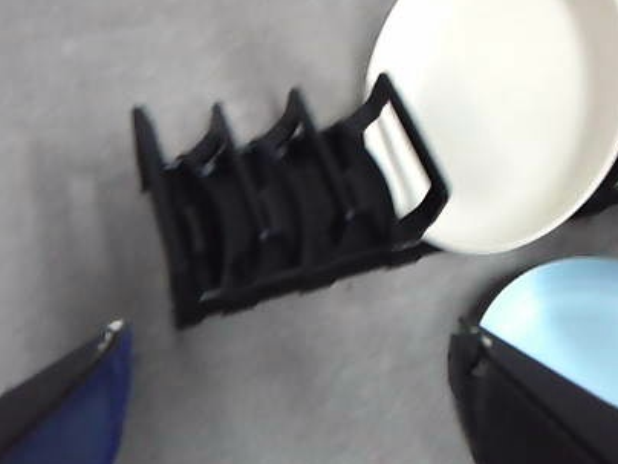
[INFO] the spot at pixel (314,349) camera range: 17.6 inches
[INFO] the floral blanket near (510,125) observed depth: No floral blanket in this image
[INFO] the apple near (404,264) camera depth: Not in frame
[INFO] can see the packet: No
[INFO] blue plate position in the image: (603,342)
